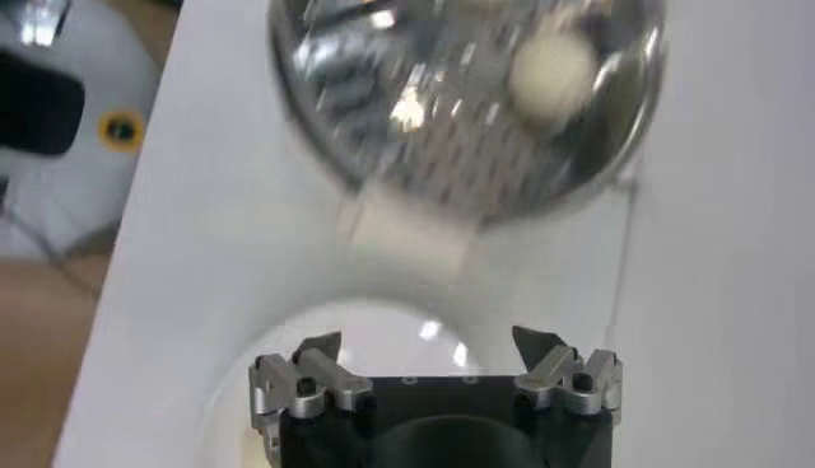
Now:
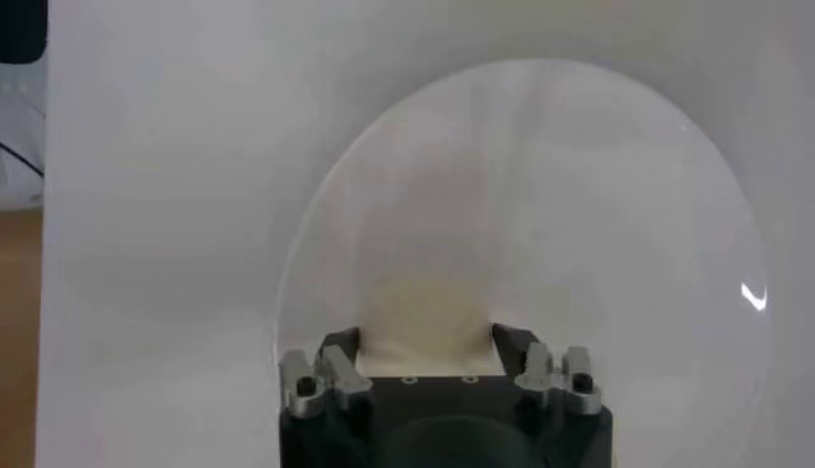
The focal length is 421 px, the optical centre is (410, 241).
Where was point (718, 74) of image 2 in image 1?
[488, 302]
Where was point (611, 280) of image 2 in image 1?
hidden
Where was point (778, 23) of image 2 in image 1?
[527, 277]
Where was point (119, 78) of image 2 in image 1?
[144, 281]
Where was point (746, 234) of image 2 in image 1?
hidden
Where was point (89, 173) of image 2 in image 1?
[116, 330]
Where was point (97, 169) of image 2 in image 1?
[121, 328]
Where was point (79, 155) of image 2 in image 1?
[113, 320]
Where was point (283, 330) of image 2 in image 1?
[205, 429]
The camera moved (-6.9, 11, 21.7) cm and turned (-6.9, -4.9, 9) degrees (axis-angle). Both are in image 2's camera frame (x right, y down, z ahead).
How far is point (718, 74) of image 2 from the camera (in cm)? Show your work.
In image 1: (488, 302)
Lens distortion: small
With the camera's turn undone = (488, 302) rotated by (6.9, 4.9, -9) degrees = (530, 236)
Disparity in x = 530 - 718 = -188 px
Pixels from centre = 530 - 410 = 120 px
Depth = (focal length · move right - pixels from centre · move ahead) / disparity = (421 · (-6.9) - 120 · 21.7) / (-188) = (-2904.9 - 2604) / (-188) = -5508.9 / (-188) = 29.3 cm
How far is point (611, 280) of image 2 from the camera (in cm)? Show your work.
In image 1: hidden, so can't triangulate
Estimated depth ≈ 27.1 cm
